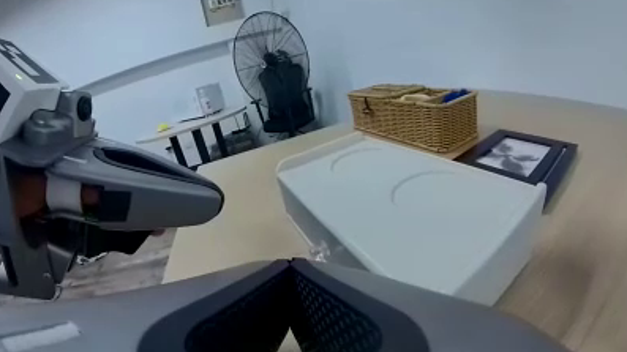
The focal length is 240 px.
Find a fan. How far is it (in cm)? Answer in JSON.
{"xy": [270, 52], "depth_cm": 196.0}
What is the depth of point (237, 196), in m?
0.422
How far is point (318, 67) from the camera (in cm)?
221.9
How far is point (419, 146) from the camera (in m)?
0.436
